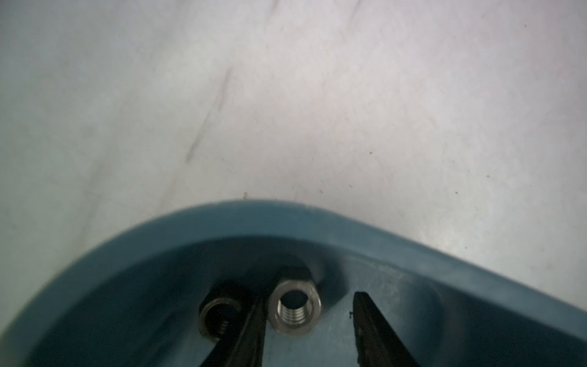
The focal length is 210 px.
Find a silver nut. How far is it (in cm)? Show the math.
Pixel: (294, 307)
Edges: (268, 303), (321, 307)
Size in pixels = sqrt((321 - 268)^2 + (307 - 303)^2) = 53 px
Actual size: about 2.4 cm
Distance = focal length * actual size / size in pixels = 210 * 2.4 / 53 = 9.5 cm
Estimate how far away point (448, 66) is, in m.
0.102
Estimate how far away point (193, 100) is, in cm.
9.2
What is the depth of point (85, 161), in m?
0.089
